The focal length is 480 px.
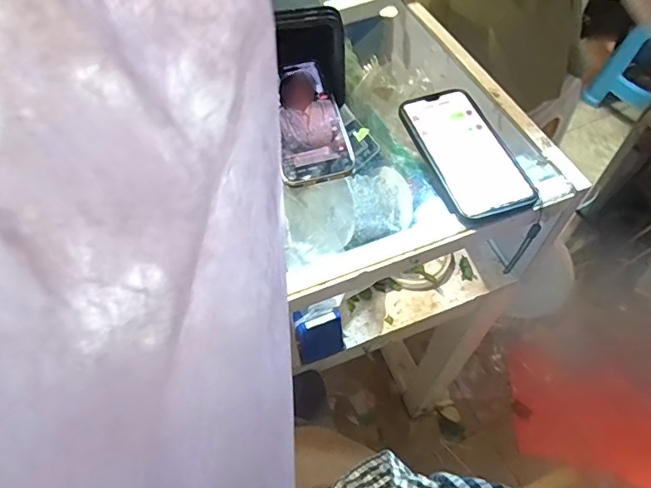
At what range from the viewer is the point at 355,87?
62.6 centimetres

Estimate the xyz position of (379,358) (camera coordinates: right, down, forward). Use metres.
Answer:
(0.125, 0.263, 1.101)

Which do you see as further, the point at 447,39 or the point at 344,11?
the point at 344,11

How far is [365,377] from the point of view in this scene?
1.081m

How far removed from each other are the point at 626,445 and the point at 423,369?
42.4cm

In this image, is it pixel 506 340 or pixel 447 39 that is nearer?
pixel 447 39

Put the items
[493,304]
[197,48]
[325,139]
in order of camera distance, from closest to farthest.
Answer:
1. [197,48]
2. [325,139]
3. [493,304]

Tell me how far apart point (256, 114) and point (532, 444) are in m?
1.158

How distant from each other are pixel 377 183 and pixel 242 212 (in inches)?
17.35

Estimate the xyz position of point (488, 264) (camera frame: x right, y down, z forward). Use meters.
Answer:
(0.200, 0.025, 0.591)

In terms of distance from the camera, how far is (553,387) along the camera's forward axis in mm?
1068

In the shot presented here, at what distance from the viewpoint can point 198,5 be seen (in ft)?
0.272

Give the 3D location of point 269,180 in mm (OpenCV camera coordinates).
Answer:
(-13, -15, 114)

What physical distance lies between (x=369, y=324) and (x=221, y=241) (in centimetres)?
46.2

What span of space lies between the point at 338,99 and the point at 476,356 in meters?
0.836

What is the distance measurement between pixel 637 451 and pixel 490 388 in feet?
0.960

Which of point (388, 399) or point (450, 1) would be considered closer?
point (450, 1)

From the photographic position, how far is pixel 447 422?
3.522 ft

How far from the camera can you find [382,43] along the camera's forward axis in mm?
684

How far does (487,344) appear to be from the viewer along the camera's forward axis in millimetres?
1128

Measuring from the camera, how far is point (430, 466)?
101.1 centimetres

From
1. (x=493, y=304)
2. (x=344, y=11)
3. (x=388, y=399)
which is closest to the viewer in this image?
(x=344, y=11)

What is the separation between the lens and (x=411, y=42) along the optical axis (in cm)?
63.7
